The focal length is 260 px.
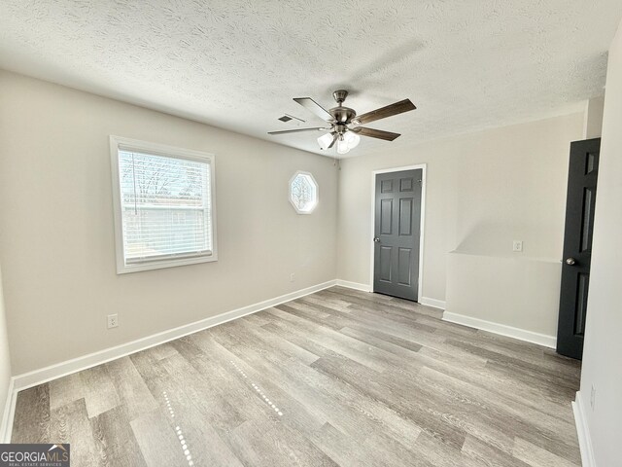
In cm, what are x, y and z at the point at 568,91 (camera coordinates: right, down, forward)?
(225, -124, 224)

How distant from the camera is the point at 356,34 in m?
1.54

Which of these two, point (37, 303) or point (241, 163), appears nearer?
point (37, 303)

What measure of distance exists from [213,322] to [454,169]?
3778 millimetres

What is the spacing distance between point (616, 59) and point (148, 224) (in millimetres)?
3701

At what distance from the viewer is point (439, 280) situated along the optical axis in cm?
376

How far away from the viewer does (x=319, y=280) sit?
15.4 ft

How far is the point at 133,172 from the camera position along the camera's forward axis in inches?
98.7

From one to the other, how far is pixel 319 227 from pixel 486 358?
9.70 ft

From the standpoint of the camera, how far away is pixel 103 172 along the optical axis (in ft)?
7.64

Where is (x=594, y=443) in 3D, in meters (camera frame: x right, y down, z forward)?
(1.46, 1.08, 1.32)

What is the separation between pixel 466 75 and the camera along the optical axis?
77.8 inches

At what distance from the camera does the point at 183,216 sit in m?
2.88

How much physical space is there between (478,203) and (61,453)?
172 inches

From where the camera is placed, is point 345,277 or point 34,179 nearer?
point 34,179

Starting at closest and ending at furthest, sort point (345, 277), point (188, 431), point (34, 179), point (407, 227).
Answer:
point (188, 431)
point (34, 179)
point (407, 227)
point (345, 277)

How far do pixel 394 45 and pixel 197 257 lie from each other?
274cm

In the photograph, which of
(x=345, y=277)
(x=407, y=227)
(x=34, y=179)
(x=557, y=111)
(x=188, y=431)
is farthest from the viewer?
(x=345, y=277)

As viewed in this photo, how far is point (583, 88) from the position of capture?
7.13ft

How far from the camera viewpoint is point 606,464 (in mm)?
1108

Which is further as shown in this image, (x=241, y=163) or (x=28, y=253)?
(x=241, y=163)

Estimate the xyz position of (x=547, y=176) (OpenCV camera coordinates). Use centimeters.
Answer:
(265, -64, 287)

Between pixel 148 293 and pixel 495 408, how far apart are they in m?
3.17
